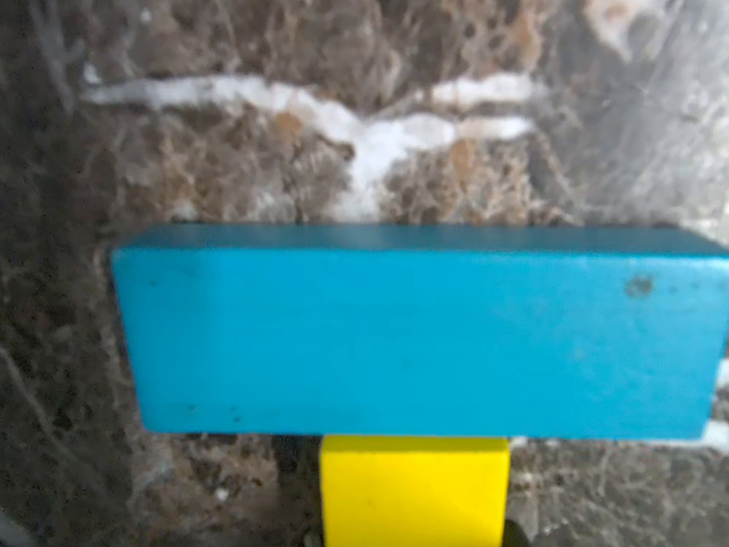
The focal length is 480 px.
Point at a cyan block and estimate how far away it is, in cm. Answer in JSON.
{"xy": [559, 332], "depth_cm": 6.9}
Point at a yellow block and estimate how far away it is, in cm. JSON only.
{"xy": [410, 494], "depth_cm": 7.8}
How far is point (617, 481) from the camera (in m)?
0.10
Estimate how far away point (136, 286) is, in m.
0.07
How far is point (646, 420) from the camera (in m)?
0.07
